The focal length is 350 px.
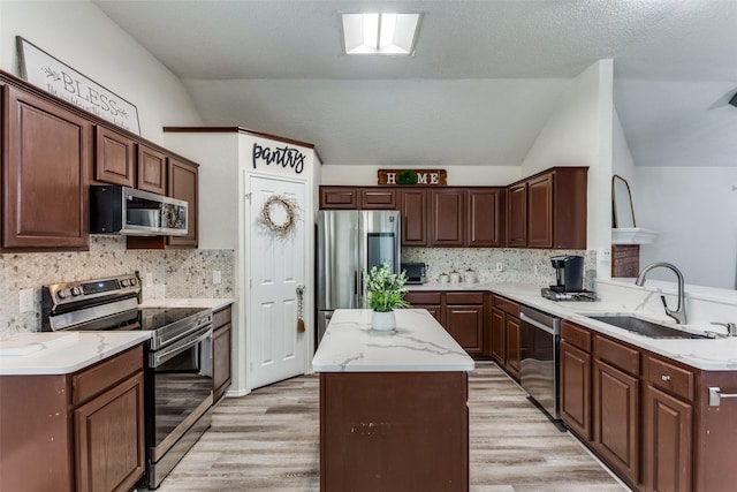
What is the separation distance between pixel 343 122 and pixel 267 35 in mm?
1500

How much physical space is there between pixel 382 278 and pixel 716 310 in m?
2.10

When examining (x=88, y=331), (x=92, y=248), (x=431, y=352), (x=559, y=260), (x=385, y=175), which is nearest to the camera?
(x=431, y=352)

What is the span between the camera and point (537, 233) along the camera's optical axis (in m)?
3.88

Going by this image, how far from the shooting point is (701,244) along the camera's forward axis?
4.68 meters

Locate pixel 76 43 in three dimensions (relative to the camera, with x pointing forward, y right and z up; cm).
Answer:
(248, -204, 142)

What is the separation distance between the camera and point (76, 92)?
2432mm

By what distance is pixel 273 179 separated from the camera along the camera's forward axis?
3.75 m

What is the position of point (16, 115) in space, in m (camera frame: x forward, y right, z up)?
(1.66, -1.65, 0.61)

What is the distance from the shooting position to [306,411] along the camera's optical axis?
312cm

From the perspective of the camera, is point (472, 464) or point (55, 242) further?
point (472, 464)

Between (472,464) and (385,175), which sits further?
(385,175)

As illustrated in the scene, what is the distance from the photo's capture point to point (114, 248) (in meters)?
2.83

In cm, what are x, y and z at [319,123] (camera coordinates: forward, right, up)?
(442, -61, 152)

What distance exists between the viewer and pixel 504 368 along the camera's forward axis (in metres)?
4.01

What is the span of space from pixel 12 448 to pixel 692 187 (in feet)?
22.4

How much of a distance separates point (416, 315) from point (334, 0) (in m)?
2.45

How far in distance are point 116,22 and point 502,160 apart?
450cm

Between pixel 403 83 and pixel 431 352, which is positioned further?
pixel 403 83

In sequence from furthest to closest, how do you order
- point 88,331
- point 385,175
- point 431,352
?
point 385,175
point 88,331
point 431,352

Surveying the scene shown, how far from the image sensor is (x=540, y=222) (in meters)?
3.81

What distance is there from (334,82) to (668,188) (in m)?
4.53

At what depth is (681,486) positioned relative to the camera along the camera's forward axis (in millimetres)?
1708
